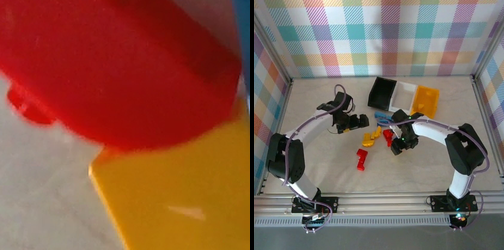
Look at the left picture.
Can you tell how far the red brick at <65, 67> is from the camera in inches?

The red brick at <65, 67> sits about 2.7in away.

Which one is more in the foreground, pixel <66, 204> or pixel <121, 55>?

Pixel <121, 55>, by the look of it.

is pixel <61, 194> behind the small yellow brick at <196, 223> depth-wise

Yes

How far is the red brick at <65, 67> located from the small yellow brick at <196, 223> in inches?

Around 1.6in.

From the camera, how far is pixel <102, 38> in inches?

It's about 2.6in away.

If you stretched a string from pixel <78, 60> straight to pixel <65, 24>, how long would it be in inches?

0.2in

Measure how far pixel <66, 204> and pixel <102, 38> are from each other. I need it in inches.

roughly 2.3in

